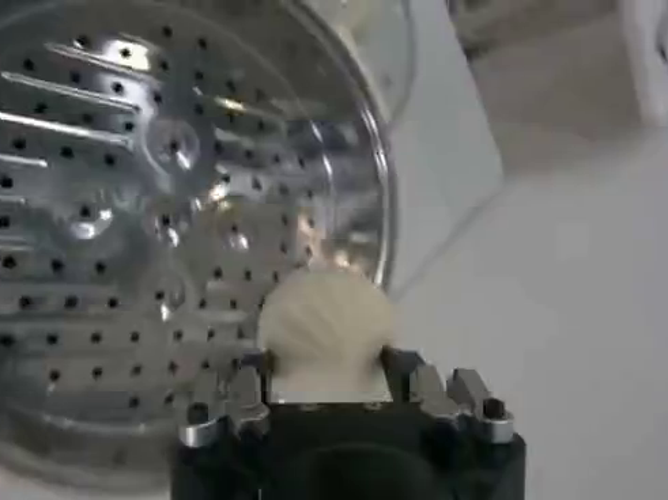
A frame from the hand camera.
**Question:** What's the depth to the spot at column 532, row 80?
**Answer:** Roughly 107.5 cm.

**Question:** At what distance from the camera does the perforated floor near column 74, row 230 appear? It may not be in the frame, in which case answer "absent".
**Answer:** That's 26.4 cm.

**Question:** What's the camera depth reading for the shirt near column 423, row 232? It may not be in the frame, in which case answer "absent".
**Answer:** absent

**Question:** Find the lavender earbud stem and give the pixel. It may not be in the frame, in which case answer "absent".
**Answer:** absent

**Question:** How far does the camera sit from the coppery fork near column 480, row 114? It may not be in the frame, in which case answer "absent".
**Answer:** absent

